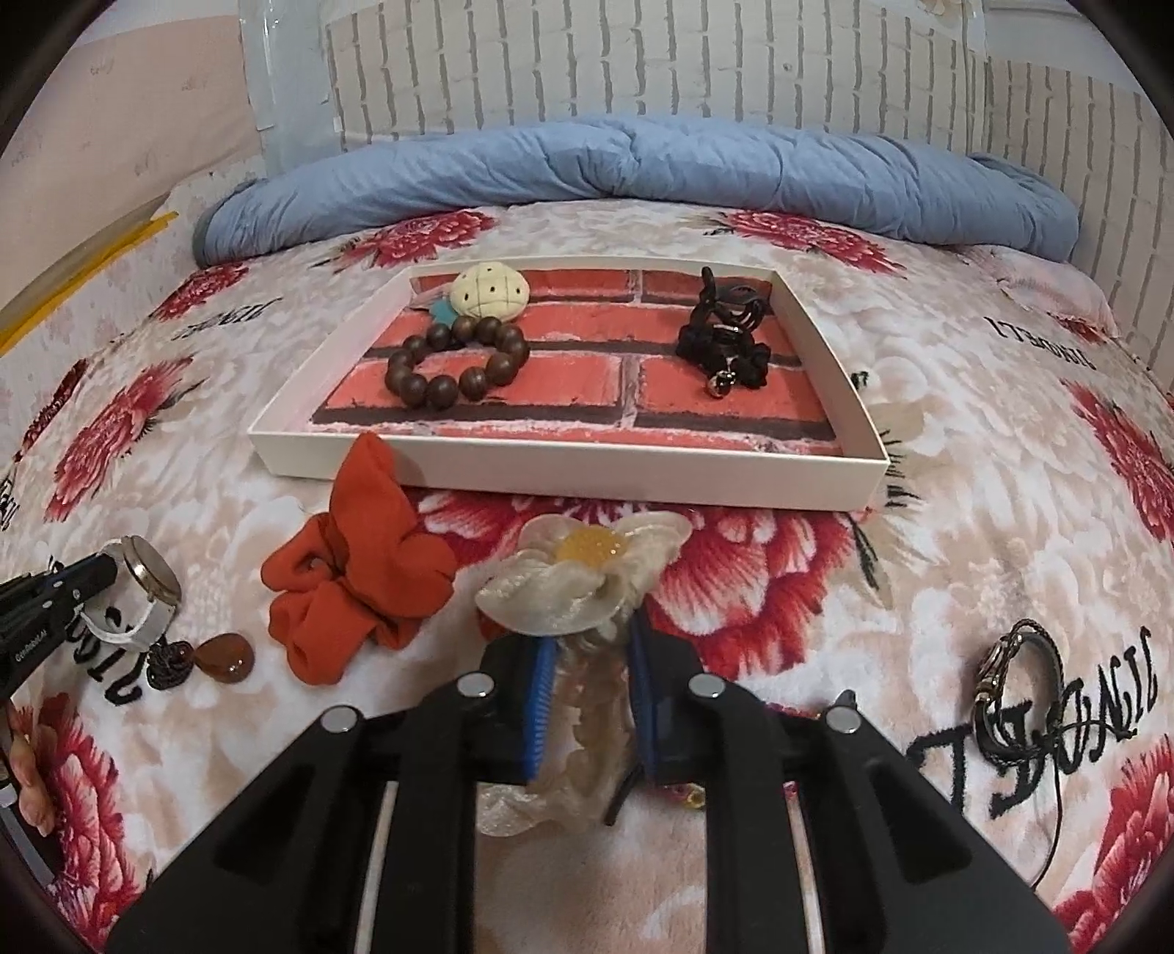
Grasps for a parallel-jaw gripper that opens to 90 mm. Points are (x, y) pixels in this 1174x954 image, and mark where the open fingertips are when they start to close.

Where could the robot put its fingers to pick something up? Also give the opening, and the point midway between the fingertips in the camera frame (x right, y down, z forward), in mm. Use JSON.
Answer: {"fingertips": [[265, 635], [432, 481]], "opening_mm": 90, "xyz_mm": [-88, 27, 148]}

